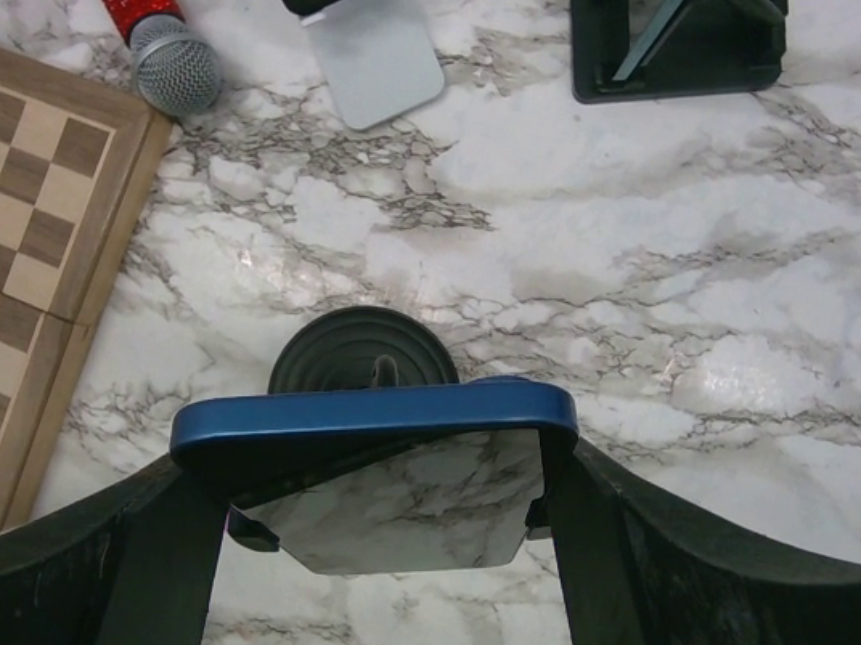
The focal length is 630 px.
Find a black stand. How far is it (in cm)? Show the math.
Pixel: (722, 44)
Endpoints: (573, 38), (785, 31)
Size in the image = √((785 − 573)² + (38 − 31)²) = 212 px
True size ≈ 11.2 cm
Distance from the camera = focal length × true size ÷ size in the image = 630 × 11.2 ÷ 212 = 33.3 cm
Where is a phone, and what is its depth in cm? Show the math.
Pixel: (389, 480)
Endpoints: (222, 492), (558, 467)
Size in the image = √((558 − 222)² + (492 − 467)²) = 337 px
True size ≈ 7.0 cm
Distance from the camera = focal length × true size ÷ size in the image = 630 × 7.0 ÷ 337 = 13.1 cm
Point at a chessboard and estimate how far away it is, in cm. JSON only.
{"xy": [26, 161], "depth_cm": 39.2}
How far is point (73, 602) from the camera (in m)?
0.08
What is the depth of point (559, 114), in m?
0.38
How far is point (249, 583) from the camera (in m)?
0.40
